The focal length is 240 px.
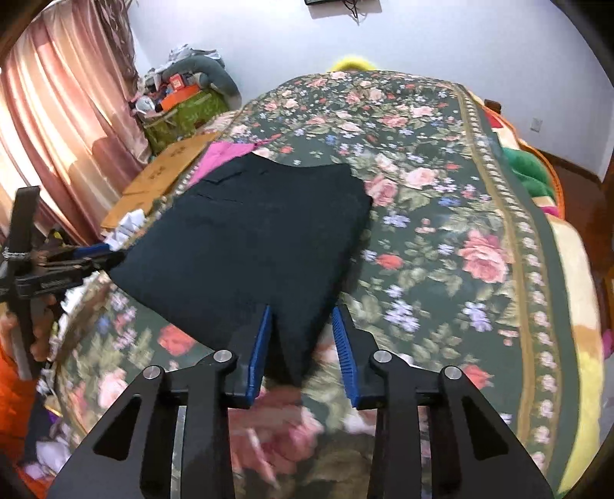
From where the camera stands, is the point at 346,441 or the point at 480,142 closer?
the point at 346,441

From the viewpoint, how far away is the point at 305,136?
364 millimetres

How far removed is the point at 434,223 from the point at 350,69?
1417 millimetres

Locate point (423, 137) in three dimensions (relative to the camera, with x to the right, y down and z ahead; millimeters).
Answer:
(230, -217, 359)

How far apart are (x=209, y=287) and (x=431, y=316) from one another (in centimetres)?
15.7

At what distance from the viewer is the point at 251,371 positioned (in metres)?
0.07

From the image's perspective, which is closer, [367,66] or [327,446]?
[327,446]

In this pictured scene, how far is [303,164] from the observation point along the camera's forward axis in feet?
1.10

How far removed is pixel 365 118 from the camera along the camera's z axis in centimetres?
41.6

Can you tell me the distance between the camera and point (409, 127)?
386 millimetres

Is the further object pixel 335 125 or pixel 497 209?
pixel 335 125

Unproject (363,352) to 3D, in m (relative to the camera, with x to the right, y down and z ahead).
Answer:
(0.024, 0.036, 0.080)

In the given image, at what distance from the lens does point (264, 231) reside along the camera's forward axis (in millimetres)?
178

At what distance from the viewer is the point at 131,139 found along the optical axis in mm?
1352

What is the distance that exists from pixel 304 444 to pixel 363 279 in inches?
5.39

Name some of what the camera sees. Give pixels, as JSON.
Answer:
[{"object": "colourful blanket", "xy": [575, 268]}]

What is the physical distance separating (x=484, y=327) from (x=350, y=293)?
0.11m

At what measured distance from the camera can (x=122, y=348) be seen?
13.0 centimetres
